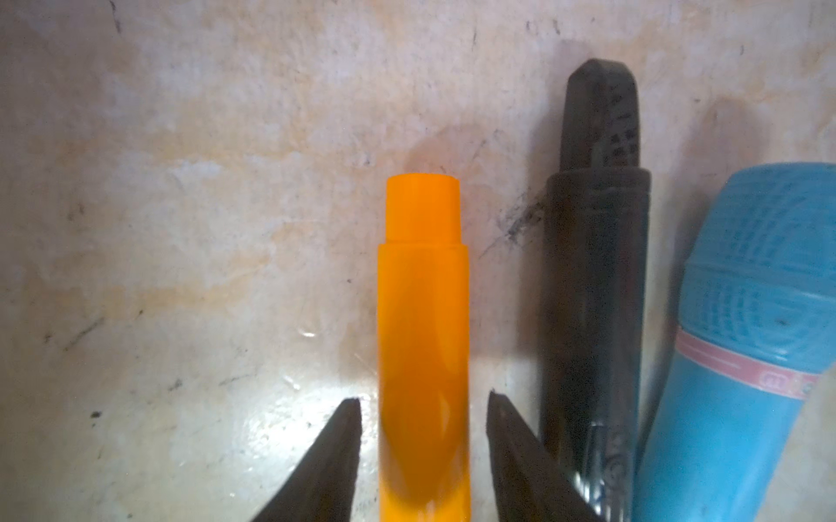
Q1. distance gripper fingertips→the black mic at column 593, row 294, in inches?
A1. Estimated at 3in.

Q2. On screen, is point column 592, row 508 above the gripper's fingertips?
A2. No.

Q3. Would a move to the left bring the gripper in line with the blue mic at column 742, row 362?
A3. no

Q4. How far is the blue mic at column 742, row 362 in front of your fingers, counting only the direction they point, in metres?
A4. 0.01m forward.

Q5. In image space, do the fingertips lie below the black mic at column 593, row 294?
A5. Yes.

